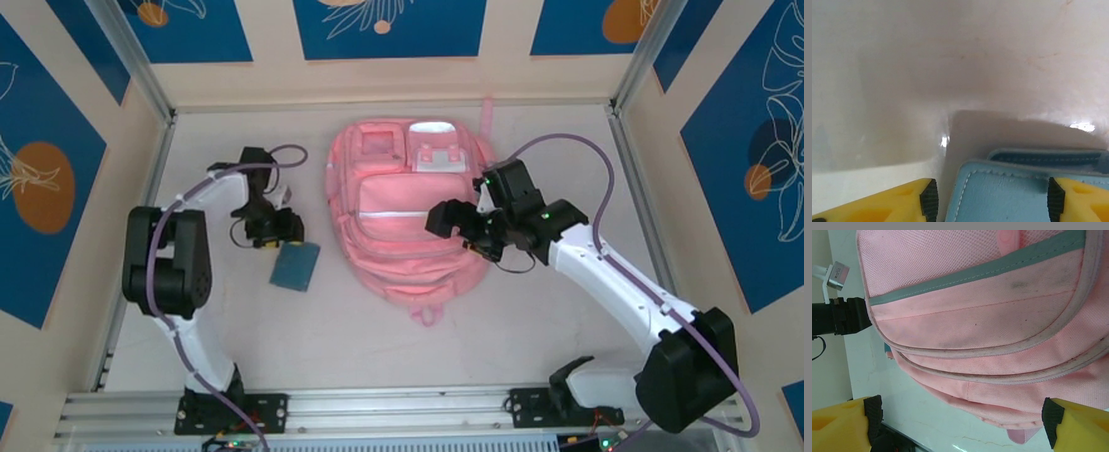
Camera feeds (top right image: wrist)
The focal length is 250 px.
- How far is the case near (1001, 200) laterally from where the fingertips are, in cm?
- 0.3 cm right
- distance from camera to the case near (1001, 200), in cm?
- 9.1 cm
